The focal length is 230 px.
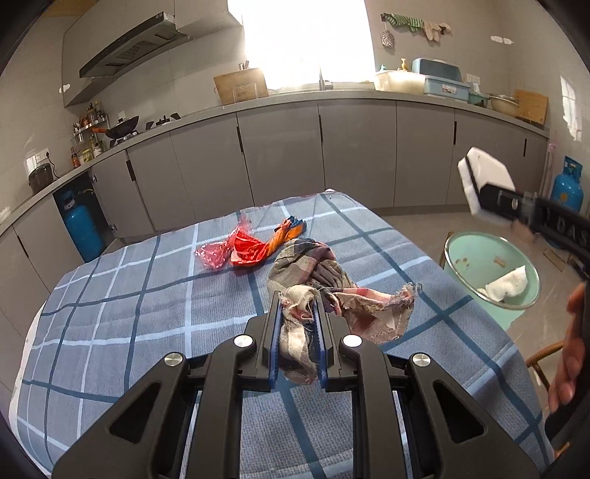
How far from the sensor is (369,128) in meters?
1.059

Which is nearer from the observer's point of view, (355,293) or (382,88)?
(355,293)

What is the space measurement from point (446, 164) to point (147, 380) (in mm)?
1550

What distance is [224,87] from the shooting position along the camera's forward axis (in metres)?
1.274

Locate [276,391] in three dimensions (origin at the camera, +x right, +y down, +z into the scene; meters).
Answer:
(-0.019, 0.153, 0.197)

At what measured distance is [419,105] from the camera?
0.946 metres

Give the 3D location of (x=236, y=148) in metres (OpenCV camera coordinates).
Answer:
(-0.323, -0.516, 1.149)

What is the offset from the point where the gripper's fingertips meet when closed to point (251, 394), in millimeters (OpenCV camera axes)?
(-45, 123, 65)

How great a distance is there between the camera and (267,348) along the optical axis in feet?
0.250

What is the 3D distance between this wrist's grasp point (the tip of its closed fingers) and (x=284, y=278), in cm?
1.6

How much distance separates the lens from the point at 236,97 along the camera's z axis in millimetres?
1326

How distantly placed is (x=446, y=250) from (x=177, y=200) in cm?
147.1

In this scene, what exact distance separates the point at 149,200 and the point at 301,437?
64.13 inches

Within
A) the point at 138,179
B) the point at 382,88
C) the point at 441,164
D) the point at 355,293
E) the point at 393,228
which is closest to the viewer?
the point at 355,293

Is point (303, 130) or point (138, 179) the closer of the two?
point (303, 130)

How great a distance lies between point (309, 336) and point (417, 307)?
22.5 centimetres

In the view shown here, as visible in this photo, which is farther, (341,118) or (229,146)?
(229,146)

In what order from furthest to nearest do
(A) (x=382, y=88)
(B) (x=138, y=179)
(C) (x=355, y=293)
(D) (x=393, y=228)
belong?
(B) (x=138, y=179) → (A) (x=382, y=88) → (D) (x=393, y=228) → (C) (x=355, y=293)

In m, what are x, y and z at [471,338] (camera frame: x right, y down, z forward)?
(0.214, 0.116, 0.196)

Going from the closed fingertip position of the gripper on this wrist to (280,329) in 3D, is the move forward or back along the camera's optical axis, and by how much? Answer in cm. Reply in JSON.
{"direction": "back", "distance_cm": 3.6}

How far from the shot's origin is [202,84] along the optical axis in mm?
1353

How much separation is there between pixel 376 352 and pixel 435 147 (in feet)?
4.652

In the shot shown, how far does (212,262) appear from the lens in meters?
0.355

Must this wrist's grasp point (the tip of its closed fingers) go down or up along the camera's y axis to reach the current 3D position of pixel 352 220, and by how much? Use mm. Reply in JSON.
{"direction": "up", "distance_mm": 78}

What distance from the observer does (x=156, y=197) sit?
1.319 m

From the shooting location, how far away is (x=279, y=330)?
3.60 inches

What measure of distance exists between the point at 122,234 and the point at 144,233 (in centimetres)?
26.5
